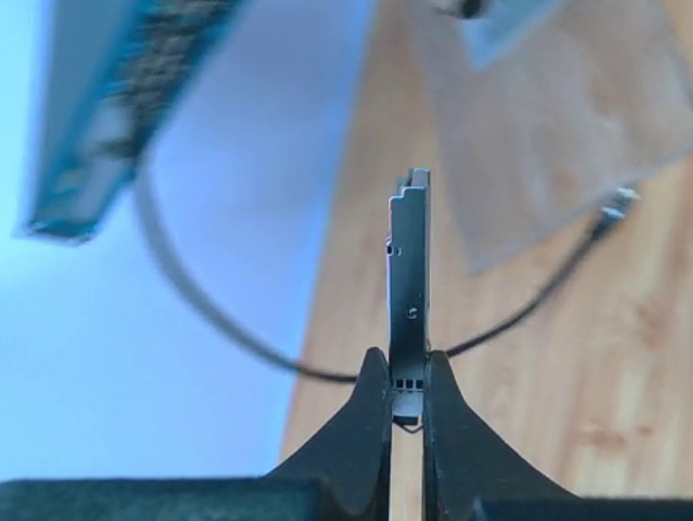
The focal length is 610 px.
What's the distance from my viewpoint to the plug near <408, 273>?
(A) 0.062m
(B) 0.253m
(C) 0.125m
C
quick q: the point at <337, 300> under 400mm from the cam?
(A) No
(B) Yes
A
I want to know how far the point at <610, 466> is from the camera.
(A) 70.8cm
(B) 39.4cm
B
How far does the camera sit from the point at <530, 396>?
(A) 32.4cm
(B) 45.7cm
B
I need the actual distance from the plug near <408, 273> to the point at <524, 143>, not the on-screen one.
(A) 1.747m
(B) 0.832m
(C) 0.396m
C
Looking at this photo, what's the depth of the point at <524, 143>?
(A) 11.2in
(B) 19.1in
B
